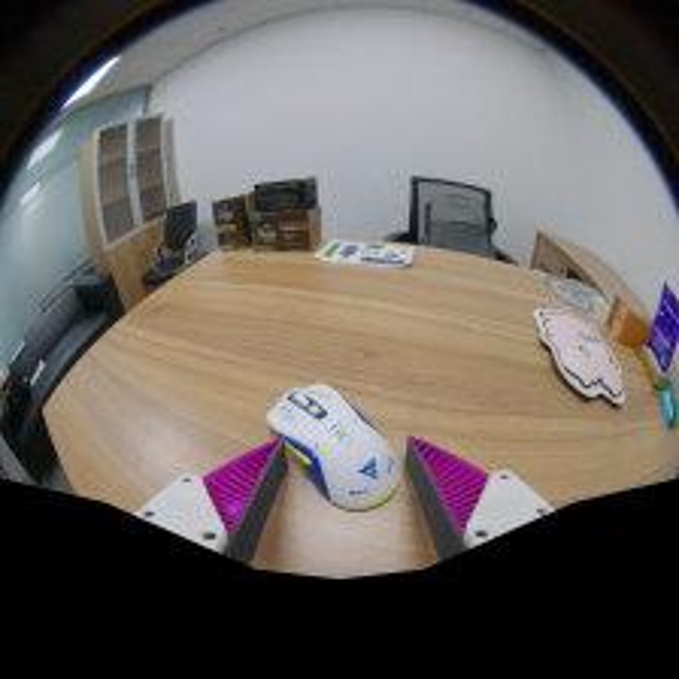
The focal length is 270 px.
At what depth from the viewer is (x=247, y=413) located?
0.234 metres

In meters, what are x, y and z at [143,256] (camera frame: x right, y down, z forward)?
(-1.596, -0.672, 1.632)

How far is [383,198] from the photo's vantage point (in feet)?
4.908

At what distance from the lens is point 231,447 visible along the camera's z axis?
205mm

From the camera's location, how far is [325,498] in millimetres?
169

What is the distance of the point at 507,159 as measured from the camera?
104.1 cm

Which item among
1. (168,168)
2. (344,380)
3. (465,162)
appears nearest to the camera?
(344,380)

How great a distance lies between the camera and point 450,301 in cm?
38.6

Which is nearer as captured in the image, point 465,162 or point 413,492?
point 413,492

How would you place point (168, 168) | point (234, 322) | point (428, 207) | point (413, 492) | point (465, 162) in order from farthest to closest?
point (168, 168) > point (465, 162) > point (428, 207) > point (234, 322) > point (413, 492)

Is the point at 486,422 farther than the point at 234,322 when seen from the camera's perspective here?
No

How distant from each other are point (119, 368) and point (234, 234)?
443 mm

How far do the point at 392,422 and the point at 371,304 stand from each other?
0.200 m

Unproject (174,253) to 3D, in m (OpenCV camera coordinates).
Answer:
(-1.455, -0.752, 1.907)

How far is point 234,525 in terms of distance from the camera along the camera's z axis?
70 millimetres

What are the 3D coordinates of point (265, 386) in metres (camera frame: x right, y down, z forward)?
(-0.077, 0.049, 0.262)

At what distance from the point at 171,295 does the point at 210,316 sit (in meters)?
0.168

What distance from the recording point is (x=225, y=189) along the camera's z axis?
173.4 centimetres

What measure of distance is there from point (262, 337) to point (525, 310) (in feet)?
1.366

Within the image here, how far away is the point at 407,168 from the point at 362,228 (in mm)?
521

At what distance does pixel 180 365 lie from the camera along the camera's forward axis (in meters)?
0.288

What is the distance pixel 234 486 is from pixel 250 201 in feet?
2.073
